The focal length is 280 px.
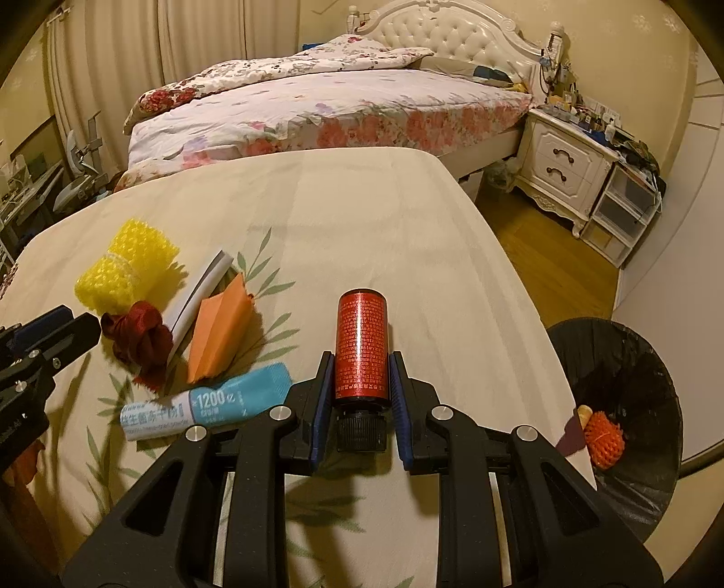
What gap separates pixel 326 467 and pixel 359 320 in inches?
2.52

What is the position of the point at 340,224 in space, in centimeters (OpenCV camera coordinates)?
(-1.6, -4.7, 19.1)

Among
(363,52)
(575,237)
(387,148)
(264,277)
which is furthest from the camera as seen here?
(363,52)

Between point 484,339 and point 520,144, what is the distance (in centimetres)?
152.5

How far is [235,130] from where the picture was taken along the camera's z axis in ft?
1.284

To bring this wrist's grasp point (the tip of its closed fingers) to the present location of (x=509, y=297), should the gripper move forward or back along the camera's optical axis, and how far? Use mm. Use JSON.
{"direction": "forward", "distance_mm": 22}

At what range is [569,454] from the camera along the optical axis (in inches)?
3.54

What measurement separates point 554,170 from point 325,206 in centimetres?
148.2

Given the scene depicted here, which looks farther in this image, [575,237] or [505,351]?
[575,237]

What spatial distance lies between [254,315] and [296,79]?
1.075 m

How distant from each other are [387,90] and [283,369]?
817mm

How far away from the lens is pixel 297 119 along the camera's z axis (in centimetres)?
44.7

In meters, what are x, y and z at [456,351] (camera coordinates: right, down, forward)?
(0.046, 0.029, 0.130)

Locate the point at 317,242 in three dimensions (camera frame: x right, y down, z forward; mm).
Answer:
(-30, -32, 179)

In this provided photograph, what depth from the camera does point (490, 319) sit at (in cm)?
14.2

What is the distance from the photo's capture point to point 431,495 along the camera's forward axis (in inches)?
3.46

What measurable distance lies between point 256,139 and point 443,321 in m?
0.443

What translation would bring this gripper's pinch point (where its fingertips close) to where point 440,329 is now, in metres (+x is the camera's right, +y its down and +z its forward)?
(0.038, -0.017, 0.009)

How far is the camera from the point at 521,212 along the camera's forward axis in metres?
1.293

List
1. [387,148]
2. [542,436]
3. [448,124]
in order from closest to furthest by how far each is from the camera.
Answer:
[542,436], [387,148], [448,124]

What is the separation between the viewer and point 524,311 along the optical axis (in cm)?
14.5

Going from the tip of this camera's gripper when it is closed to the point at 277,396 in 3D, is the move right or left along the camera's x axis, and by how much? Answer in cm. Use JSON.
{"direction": "left", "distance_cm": 3.9}

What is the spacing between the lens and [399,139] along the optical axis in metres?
0.635

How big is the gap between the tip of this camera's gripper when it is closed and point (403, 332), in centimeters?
2.6

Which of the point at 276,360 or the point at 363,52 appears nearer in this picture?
the point at 276,360

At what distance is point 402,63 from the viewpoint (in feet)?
3.940

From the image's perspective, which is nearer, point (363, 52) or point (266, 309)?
point (266, 309)
